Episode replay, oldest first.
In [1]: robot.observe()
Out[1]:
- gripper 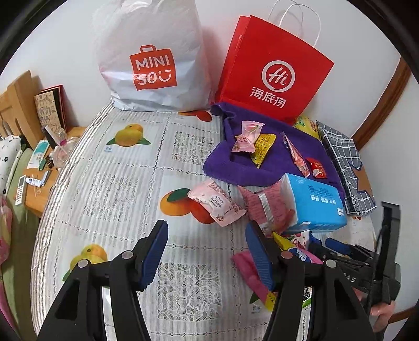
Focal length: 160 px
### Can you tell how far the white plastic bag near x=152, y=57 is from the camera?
0.225 m.

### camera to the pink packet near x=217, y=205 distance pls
0.219 m.

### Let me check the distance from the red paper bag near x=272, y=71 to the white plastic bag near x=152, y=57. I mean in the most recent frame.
0.261 m.

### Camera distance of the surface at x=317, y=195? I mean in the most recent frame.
0.224 m.

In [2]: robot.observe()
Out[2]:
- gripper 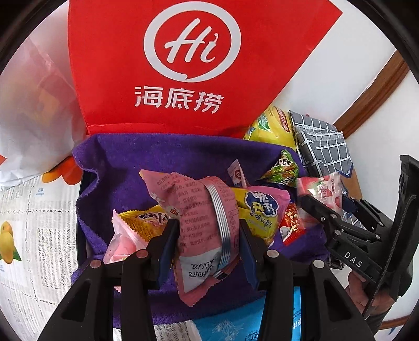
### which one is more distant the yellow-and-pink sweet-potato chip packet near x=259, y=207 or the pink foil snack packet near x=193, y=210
The yellow-and-pink sweet-potato chip packet.

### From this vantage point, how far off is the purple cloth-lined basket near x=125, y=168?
0.188 m.

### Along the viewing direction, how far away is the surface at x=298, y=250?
0.207 m.

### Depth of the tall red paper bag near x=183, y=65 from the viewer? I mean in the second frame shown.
0.118 m.

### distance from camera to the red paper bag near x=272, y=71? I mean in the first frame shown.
0.281 m.

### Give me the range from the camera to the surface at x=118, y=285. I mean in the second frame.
0.061 m.

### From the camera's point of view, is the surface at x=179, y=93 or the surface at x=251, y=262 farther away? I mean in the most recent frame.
The surface at x=179, y=93.

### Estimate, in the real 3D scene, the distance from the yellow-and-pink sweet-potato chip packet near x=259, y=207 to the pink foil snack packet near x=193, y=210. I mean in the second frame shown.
0.073 m.

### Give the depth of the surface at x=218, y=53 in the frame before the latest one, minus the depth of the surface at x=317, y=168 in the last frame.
0.089 m.

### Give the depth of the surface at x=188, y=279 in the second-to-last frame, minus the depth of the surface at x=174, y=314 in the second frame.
0.060 m.

